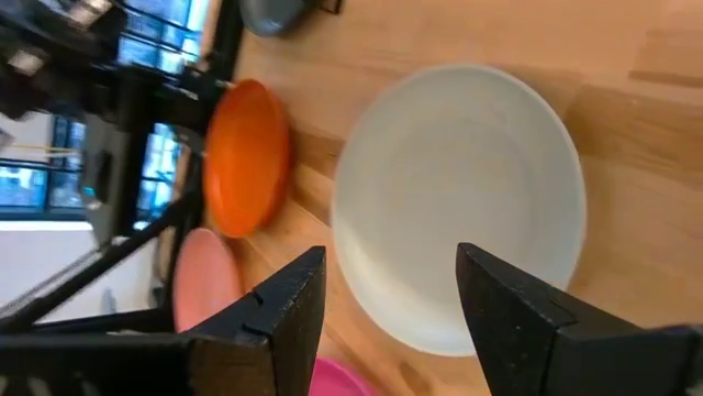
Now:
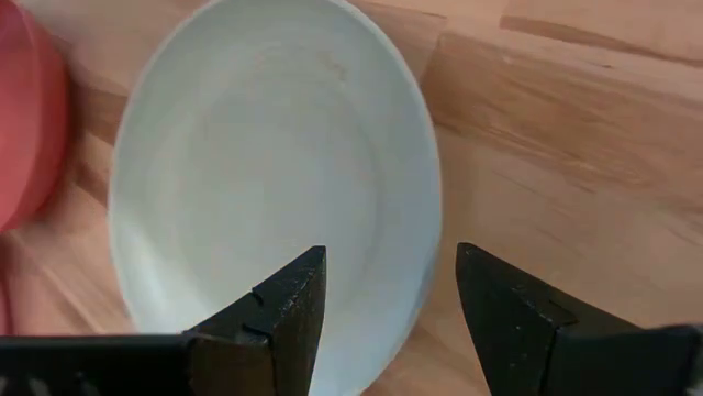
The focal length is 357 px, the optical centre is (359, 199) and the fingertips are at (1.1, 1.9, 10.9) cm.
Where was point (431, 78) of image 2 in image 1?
[572, 119]
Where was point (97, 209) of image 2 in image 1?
[308, 217]
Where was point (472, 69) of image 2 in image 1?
[606, 111]
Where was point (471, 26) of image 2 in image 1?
[604, 80]
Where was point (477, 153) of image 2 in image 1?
[612, 170]
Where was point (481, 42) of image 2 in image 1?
[612, 91]
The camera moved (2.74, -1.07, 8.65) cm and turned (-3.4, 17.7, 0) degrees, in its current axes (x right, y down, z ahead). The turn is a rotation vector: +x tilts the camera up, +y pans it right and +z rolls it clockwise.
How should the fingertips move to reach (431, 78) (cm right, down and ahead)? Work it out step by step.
Same point in image 1: (572, 119)
Lens distortion: small
Corrected for the turn = (572, 119) rotated by (3.4, -17.7, 0) degrees = (444, 107)
Parallax in y = 107 - 78 = 29 px
Pixels from centre = 107 - 199 = -92 px
Depth = (focal length * move down - pixels from centre * move ahead) / parallax = (357 * (-1.07) - (-92) * 8.65) / 29 = (-381.99 - (-795.8)) / 29 = 413.81 / 29 = 14.3 cm
Right of the camera = (x - centre x) * depth / focal length = (431 - 359) * 14.3 / 357 = 2.9 cm
Down from the camera = (y - centre y) * depth / focal length = (78 - 199) * 14.3 / 357 = -4.8 cm
From the fingertips = (right, down, depth) - fingertips = (2.9, -4.8, 14.3) - (1.1, 1.9, 10.9) = (1.8, -6.7, 3.4) cm
Is that point where the fingertips would close? no
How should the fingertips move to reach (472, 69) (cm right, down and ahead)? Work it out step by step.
Same point in image 1: (606, 111)
Lens distortion: small
Corrected for the turn = (606, 111) rotated by (3.4, -17.7, 0) degrees = (470, 102)
Parallax in y = 102 - 69 = 33 px
Pixels from centre = 102 - 199 = -97 px
Depth = (focal length * move down - pixels from centre * move ahead) / parallax = (357 * (-1.07) - (-97) * 8.65) / 33 = (-381.99 - (-839.05)) / 33 = 457.06 / 33 = 13.9 cm
Right of the camera = (x - centre x) * depth / focal length = (472 - 359) * 13.9 / 357 = 4.4 cm
Down from the camera = (y - centre y) * depth / focal length = (69 - 199) * 13.9 / 357 = -5.1 cm
From the fingertips = (right, down, depth) - fingertips = (4.4, -5.1, 13.9) - (1.1, 1.9, 10.9) = (3.3, -7.0, 3.0) cm
Is that point where the fingertips would close? no
